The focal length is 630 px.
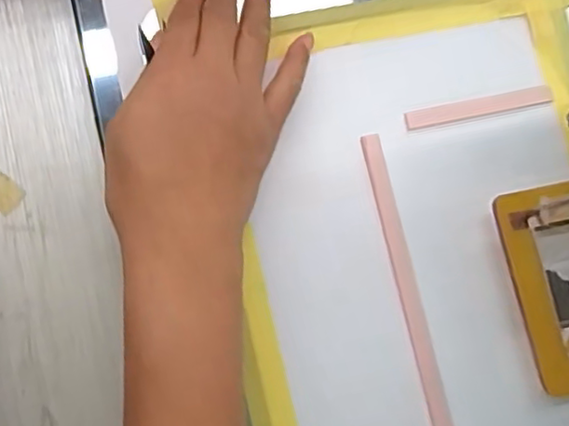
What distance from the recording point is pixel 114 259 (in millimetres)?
350

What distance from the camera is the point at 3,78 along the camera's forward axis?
0.348 meters

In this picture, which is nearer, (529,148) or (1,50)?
(1,50)

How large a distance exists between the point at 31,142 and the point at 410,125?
0.221 meters

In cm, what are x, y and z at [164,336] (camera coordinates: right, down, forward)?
(-5.4, 5.4, 27.3)

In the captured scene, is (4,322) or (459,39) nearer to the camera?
(4,322)

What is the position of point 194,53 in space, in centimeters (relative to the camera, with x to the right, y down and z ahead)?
(-4.6, -8.0, 30.5)

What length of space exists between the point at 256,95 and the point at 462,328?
0.575ft

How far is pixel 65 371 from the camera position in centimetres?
33.3

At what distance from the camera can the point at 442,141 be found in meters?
0.376

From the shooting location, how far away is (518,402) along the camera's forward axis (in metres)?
0.373

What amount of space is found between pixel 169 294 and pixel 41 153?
0.138 m

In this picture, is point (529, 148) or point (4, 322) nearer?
point (4, 322)

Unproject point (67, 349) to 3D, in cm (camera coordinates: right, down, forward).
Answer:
(-12.1, 7.6, 33.6)

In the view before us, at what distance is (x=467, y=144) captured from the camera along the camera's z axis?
37.9cm

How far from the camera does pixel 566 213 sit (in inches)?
14.48

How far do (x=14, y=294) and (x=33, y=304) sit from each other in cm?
1.2

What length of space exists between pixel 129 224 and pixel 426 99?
0.191 meters

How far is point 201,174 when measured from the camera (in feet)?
0.943

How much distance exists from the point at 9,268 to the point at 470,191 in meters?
0.265

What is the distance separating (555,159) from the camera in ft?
1.280
